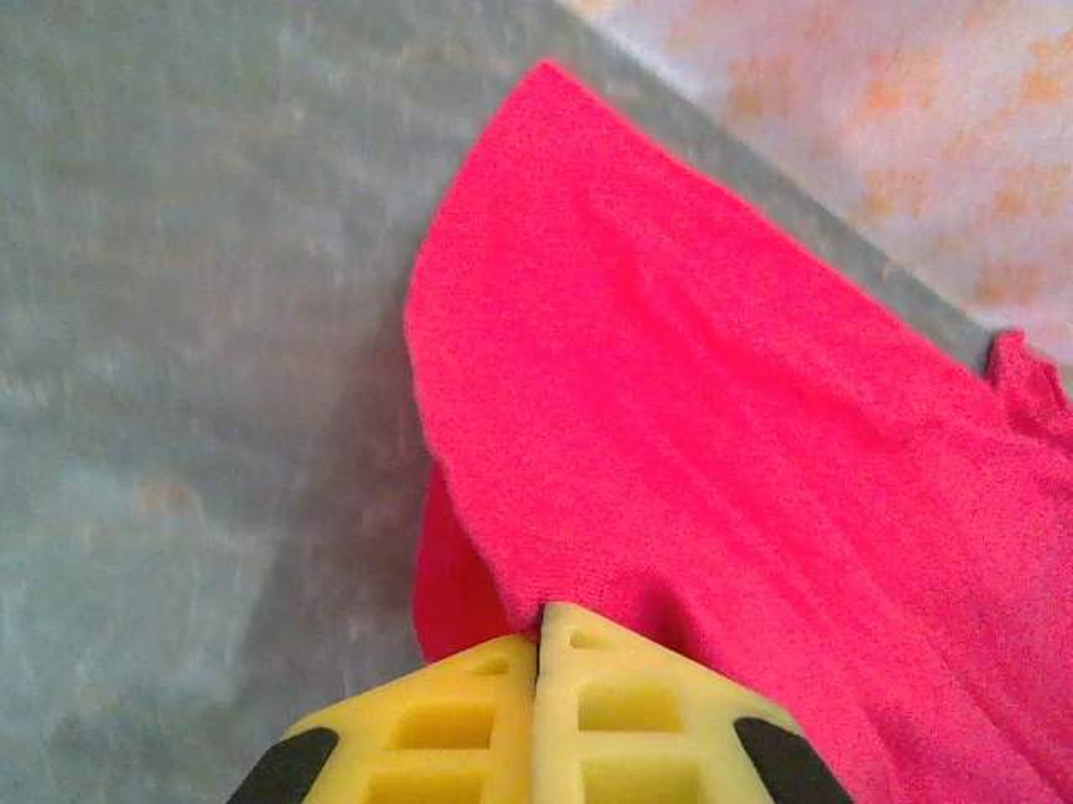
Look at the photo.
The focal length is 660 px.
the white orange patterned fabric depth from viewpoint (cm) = 48
